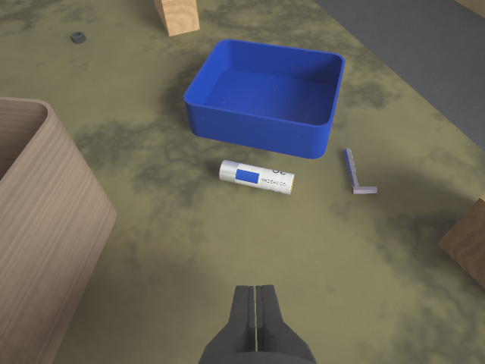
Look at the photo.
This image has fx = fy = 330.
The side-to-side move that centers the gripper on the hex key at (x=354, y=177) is seven centimetres right.
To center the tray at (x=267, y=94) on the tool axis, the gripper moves one centimetre right and nine centimetres up.
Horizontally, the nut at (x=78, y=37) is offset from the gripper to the left.
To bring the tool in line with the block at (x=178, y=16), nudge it left.
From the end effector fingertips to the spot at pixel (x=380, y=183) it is thirteen centimetres.
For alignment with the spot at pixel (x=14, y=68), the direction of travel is left.
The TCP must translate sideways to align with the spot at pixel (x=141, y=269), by seven centimetres left.
